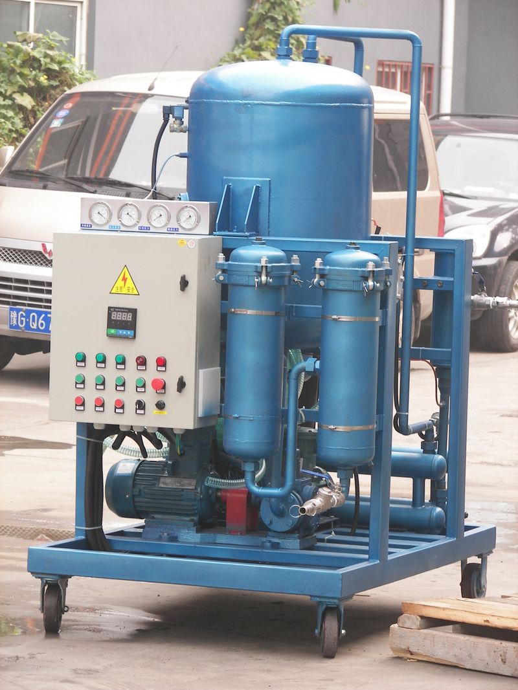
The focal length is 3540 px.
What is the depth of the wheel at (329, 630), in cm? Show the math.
Edges: (330, 607), (329, 658)
Physical size ~ 16.0 cm
Size in the image = sqrt((330 - 329)**2 + (658 - 607)**2) = 51 px
Depth = focal length * physical size / size in the image = 3540 * 16.0 / 51 = 1110.6 cm
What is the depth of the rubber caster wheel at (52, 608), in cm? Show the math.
Edges: (52, 582), (52, 635)
Physical size ~ 17.1 cm
Size in the image = 635 - 582 = 53 px
Depth = focal length * physical size / size in the image = 3540 * 17.1 / 53 = 1142.2 cm
